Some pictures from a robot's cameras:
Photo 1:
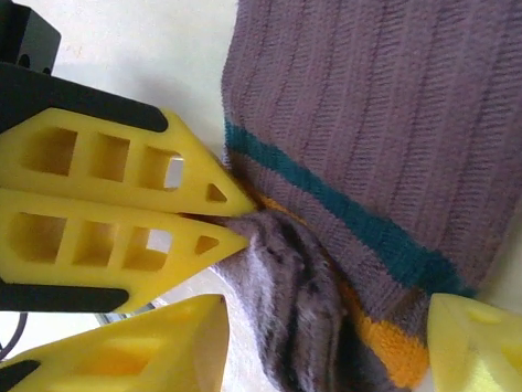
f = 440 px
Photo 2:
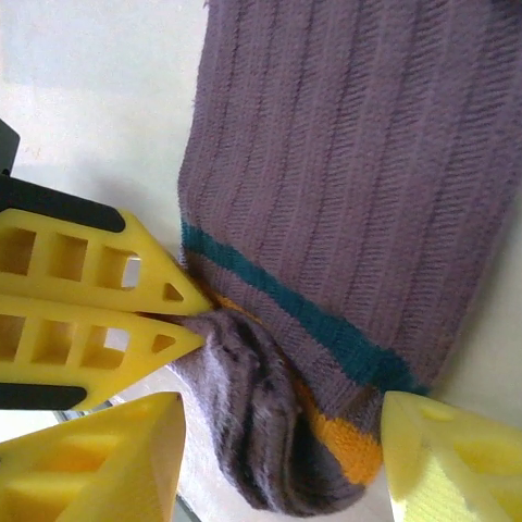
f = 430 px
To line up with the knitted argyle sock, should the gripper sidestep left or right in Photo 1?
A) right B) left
A) right
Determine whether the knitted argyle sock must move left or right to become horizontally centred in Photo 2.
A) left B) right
A) left
